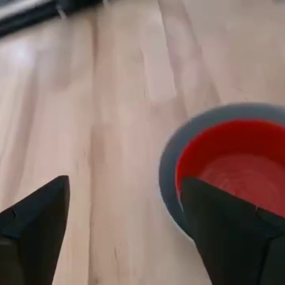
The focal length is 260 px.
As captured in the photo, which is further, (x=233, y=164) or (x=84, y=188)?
(x=84, y=188)

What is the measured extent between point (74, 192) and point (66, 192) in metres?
0.240

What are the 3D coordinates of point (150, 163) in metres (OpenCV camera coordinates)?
(0.008, 0.026, 0.329)

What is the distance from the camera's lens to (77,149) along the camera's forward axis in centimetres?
36.3

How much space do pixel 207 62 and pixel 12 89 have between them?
362 mm

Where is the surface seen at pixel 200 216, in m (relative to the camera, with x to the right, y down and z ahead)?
(0.020, 0.026, 0.093)

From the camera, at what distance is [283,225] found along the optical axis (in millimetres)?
70

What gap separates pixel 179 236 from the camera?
0.274 meters

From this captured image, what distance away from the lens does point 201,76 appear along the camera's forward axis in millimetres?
396

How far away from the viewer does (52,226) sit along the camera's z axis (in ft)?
0.261

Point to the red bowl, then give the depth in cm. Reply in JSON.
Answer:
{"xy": [260, 174], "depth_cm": 25.5}

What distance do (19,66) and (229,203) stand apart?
55.6cm

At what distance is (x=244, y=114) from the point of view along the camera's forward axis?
0.269 meters

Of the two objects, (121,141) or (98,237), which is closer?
(98,237)

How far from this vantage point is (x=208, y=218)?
0.287ft

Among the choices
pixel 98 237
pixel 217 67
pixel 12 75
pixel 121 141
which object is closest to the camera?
pixel 98 237

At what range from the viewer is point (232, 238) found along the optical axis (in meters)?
0.076

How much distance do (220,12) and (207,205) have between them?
46.9 centimetres
